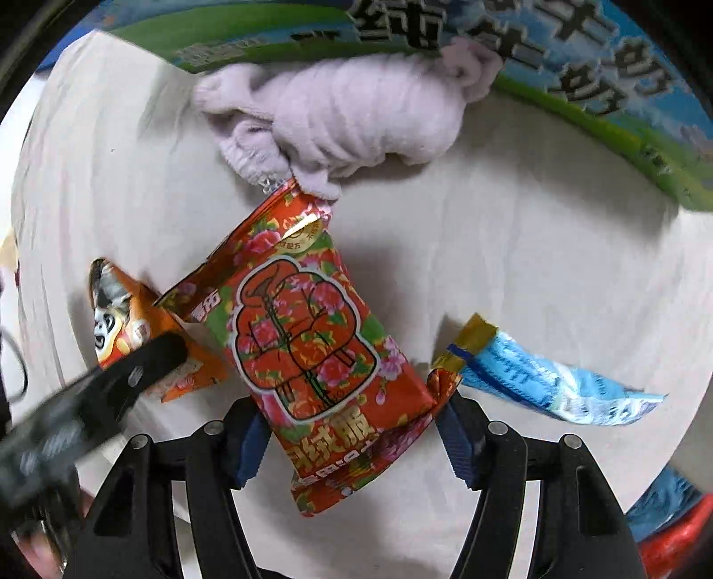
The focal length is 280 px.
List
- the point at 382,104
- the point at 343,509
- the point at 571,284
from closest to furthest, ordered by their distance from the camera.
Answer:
the point at 382,104, the point at 571,284, the point at 343,509

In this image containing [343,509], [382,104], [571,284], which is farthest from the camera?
[343,509]

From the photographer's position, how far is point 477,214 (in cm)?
10.3

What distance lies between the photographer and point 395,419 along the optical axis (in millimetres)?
77

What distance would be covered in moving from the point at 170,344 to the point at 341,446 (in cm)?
9.3

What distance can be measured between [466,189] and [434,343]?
68 millimetres

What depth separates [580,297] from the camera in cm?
10.4

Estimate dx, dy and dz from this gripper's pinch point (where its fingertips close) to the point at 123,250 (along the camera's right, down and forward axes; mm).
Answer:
(-149, -69, 0)

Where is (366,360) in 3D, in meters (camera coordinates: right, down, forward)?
(0.004, 0.018, 0.080)

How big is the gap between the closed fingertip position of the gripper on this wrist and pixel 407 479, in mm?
70

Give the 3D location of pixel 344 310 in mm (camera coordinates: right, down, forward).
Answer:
(-3, 3, 83)

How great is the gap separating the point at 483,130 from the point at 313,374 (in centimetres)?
12.0

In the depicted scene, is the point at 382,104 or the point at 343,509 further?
the point at 343,509

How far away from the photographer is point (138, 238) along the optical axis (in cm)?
12.6

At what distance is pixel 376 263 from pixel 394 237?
13 mm

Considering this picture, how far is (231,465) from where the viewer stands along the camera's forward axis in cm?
5.8

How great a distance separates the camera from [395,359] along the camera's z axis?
0.265ft

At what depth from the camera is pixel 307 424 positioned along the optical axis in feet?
0.251

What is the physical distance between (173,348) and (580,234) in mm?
204

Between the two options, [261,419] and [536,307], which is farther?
[536,307]

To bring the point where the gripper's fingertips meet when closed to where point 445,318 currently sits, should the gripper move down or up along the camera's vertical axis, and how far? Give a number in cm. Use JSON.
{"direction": "up", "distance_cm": 2.9}

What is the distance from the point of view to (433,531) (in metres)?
0.136

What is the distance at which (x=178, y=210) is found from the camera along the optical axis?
12.0cm

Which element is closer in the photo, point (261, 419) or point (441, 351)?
point (261, 419)

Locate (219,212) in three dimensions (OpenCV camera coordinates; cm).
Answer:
(-6.5, -4.2, 11.8)

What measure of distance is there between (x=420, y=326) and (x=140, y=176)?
182mm

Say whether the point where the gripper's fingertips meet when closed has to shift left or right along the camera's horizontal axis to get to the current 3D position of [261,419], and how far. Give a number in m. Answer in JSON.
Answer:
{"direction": "left", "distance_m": 0.032}
